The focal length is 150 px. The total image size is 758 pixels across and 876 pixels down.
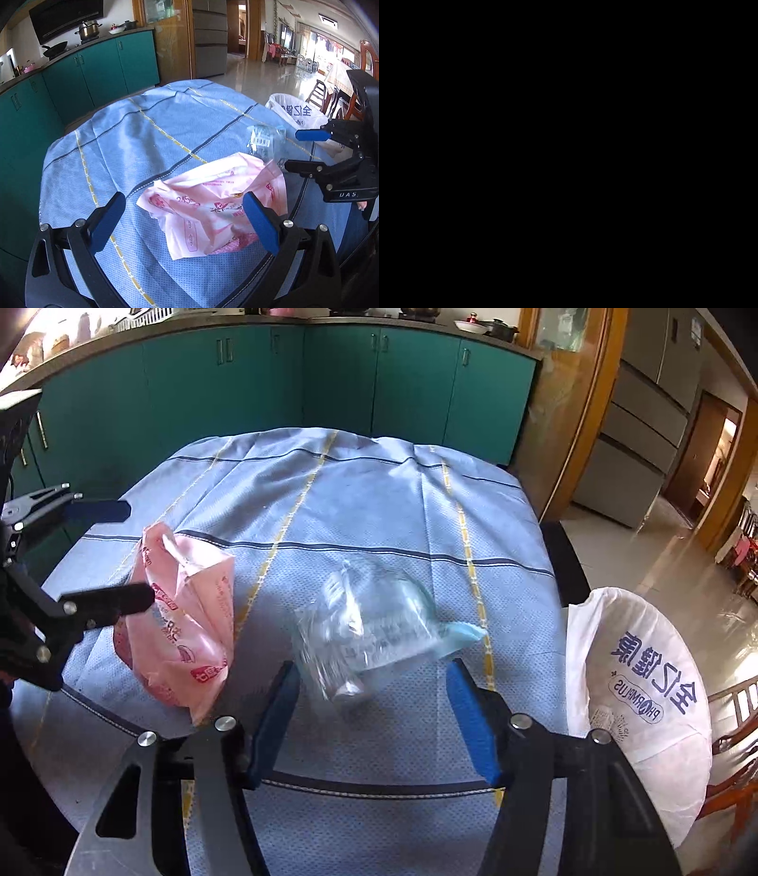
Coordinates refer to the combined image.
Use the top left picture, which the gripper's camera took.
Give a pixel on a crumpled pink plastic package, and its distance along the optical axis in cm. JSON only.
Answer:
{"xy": [213, 203], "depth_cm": 11.7}

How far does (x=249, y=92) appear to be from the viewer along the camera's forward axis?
4.979ft

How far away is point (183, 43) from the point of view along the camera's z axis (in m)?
0.990

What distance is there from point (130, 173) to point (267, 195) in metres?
0.170

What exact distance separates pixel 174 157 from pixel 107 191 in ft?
0.358

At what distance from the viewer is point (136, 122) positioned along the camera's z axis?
0.876ft

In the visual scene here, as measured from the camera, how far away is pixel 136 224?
13.8cm

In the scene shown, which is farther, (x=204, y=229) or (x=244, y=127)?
(x=244, y=127)

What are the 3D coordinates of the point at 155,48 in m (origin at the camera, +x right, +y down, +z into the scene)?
(-0.330, -1.209, 1.365)

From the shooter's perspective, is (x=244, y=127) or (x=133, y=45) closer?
(x=244, y=127)

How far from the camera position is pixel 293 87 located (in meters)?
1.765

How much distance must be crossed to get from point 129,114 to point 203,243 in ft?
0.878

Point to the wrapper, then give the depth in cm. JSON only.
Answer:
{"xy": [263, 142], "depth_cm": 17.3}

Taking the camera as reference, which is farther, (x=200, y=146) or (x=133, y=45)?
(x=133, y=45)

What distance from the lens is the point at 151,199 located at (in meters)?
0.121

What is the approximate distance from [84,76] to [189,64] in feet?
3.476

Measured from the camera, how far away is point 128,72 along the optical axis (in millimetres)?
1344

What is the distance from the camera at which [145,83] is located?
1556 millimetres

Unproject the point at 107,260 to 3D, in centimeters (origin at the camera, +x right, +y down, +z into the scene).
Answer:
(-8.3, 11.7, 11.0)
